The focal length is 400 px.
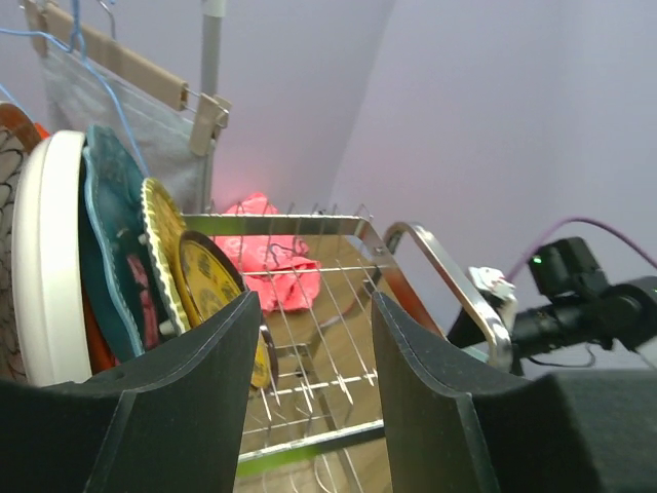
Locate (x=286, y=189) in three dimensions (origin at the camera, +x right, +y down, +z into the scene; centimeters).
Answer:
(-11.4, -15.9, 103.2)

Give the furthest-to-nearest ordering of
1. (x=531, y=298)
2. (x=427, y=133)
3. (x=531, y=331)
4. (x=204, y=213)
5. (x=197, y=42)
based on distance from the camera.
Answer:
(x=427, y=133) → (x=531, y=298) → (x=197, y=42) → (x=531, y=331) → (x=204, y=213)

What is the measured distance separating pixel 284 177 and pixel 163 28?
0.441 metres

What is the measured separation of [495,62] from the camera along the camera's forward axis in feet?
2.459

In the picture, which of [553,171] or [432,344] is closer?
[432,344]

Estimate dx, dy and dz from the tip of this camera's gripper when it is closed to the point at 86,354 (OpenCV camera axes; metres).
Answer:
(-0.106, 0.029, 0.033)

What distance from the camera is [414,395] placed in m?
0.075

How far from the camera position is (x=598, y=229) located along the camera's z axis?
0.697 meters

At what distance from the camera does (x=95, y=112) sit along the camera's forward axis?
0.435 meters

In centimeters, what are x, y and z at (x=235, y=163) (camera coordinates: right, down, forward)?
(-20.7, -18.9, 86.9)

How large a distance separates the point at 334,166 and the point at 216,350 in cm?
103.7

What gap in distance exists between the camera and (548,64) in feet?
2.255

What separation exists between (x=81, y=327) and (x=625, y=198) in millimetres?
778

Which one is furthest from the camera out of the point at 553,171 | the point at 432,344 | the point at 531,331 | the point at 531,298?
the point at 531,298

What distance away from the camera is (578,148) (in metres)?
0.689

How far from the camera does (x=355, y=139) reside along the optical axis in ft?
3.451

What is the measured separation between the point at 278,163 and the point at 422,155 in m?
0.336

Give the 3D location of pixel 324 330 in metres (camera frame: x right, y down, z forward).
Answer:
(-0.013, 0.163, 0.833)

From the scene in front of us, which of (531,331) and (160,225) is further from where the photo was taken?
(531,331)

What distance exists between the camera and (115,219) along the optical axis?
0.882 ft

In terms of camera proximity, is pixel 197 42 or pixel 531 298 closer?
pixel 197 42

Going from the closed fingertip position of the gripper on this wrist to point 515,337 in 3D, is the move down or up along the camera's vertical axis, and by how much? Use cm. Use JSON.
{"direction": "down", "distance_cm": 8.4}

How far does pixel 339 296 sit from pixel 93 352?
0.735 m

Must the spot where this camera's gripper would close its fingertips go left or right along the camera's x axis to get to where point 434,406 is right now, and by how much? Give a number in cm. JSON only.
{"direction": "right", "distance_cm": 2.2}

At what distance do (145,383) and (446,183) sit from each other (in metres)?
0.890

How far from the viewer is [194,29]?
0.642m

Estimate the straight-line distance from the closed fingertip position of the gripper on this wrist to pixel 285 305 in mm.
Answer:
688
